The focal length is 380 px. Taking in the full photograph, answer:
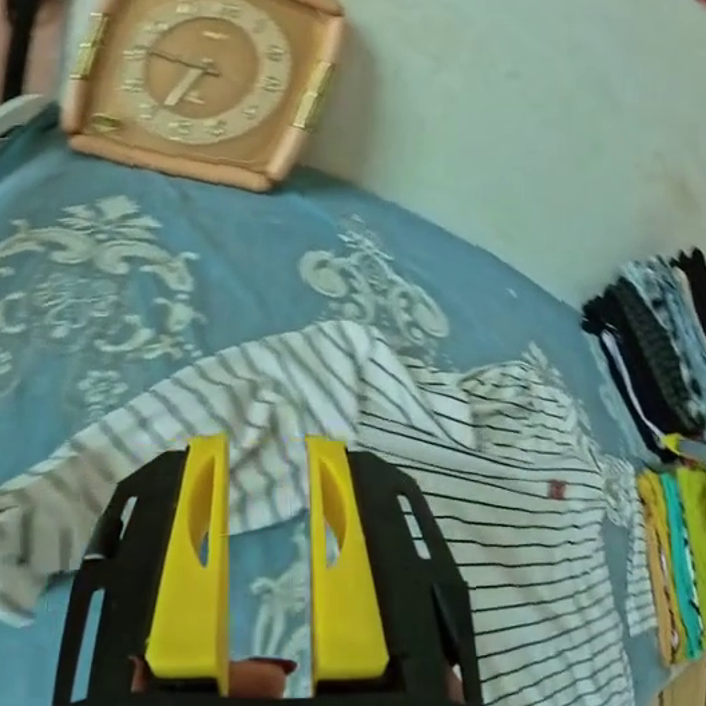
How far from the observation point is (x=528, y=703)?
1.089 feet

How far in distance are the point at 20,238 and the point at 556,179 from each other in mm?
1225

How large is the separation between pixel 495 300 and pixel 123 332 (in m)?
0.827

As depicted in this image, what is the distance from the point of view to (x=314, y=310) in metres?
0.580

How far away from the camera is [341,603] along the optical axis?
0.207ft

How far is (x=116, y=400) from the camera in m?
0.342

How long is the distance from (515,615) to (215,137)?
0.960 m

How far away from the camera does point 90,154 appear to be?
58.4 cm

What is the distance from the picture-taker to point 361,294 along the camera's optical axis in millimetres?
666

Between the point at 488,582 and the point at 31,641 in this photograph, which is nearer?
the point at 31,641

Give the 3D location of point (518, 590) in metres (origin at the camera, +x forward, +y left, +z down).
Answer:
(0.438, -0.251, 0.309)

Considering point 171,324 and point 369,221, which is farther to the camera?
point 369,221

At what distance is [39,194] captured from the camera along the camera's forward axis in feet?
1.550

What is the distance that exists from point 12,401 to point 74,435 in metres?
0.084

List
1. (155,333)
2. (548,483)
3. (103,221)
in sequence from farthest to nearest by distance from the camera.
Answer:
1. (548,483)
2. (103,221)
3. (155,333)

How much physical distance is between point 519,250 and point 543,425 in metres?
0.644

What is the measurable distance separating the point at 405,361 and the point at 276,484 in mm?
309

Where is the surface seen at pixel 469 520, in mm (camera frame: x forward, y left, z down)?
(468, -167, 215)

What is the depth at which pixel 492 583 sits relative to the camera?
0.421m

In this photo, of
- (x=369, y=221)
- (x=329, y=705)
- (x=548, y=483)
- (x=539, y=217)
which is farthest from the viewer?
(x=539, y=217)

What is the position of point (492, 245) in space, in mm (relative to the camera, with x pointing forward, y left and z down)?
(1130, -428, -337)

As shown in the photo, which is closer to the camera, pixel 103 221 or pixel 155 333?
pixel 155 333

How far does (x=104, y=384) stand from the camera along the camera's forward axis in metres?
0.346
